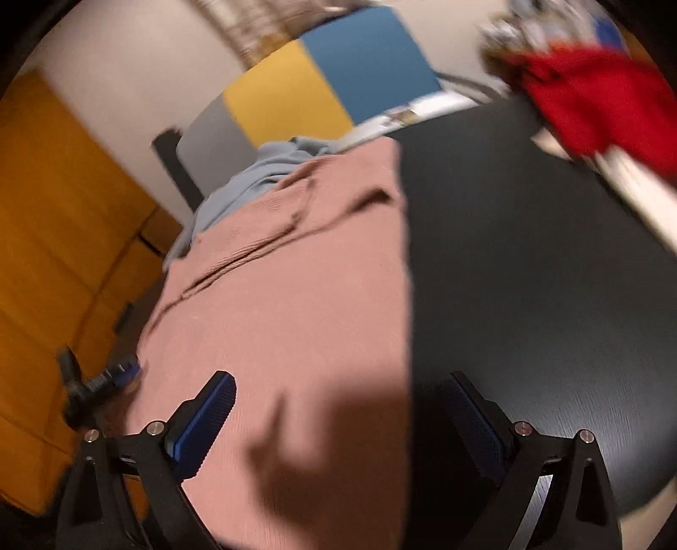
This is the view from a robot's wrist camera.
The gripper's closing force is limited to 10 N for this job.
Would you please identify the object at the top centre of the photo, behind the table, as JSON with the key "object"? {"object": "chair"}
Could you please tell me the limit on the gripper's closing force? The gripper's closing force is limited to 10 N.
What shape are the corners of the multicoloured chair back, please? Rounded
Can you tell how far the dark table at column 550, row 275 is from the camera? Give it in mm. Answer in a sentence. I'd estimate 130 millimeters.
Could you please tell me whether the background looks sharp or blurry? The background looks blurry.
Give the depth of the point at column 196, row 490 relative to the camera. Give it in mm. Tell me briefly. Depth: 158 millimeters.
